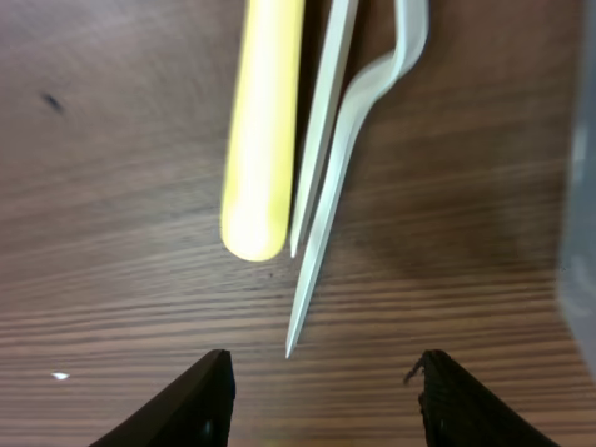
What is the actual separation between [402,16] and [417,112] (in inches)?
1.02

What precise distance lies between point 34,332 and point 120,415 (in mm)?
70

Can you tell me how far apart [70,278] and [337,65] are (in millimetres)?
138

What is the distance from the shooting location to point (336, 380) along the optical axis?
0.624ft

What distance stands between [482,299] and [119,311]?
0.151 m

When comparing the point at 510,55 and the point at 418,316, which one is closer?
the point at 510,55

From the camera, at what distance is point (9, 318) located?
0.633ft

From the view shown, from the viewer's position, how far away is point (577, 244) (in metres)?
0.132

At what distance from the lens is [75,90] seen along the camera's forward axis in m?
0.126

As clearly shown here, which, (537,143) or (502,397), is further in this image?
(502,397)

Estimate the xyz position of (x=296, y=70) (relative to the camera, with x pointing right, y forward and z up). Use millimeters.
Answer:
(0, 108, 40)

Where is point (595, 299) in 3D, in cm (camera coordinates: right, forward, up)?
(11.3, 14.5, -2.9)

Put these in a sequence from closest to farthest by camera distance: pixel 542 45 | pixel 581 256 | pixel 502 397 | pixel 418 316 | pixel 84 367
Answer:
pixel 542 45, pixel 581 256, pixel 418 316, pixel 502 397, pixel 84 367

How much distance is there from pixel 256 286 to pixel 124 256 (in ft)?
0.169

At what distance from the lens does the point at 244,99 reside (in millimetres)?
114

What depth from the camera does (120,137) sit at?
13.2 cm

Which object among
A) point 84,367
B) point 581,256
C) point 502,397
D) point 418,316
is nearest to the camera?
point 581,256

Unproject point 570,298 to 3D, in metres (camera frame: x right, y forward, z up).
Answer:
(0.104, 0.146, -0.029)

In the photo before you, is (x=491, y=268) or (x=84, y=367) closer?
(x=491, y=268)

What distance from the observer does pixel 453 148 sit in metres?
0.119

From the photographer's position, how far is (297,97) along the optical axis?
0.116 metres

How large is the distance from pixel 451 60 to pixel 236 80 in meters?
0.060

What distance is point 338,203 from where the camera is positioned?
0.135 meters
